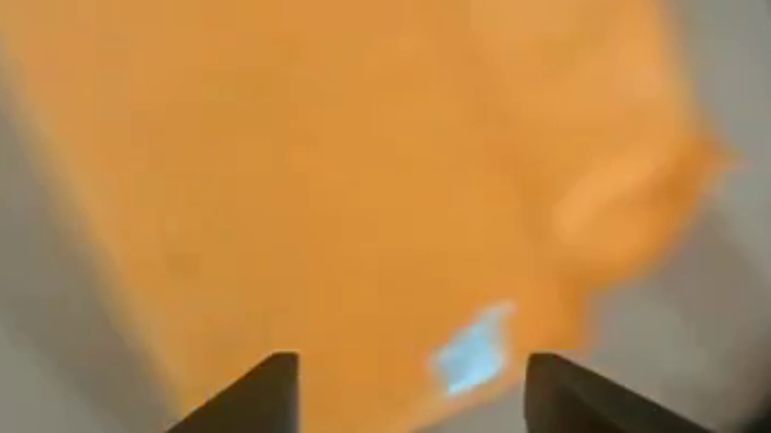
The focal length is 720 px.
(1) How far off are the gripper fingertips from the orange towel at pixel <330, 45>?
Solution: 10.9 cm
